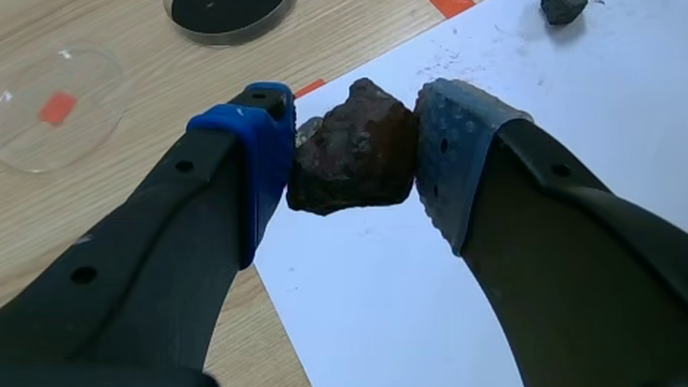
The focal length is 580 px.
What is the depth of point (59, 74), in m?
0.373
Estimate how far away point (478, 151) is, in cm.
11.6
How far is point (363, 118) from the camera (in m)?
0.139
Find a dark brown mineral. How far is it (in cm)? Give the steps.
Position in the image: (355, 147)
Edges: (298, 137), (416, 161)
Size in the image = √((416 − 298)² + (161 − 137)²) = 120 px
Real size ≈ 3.0 cm
Distance from the camera = focal length × real size / size in the image = 580 × 3.0 / 120 = 14.5 cm
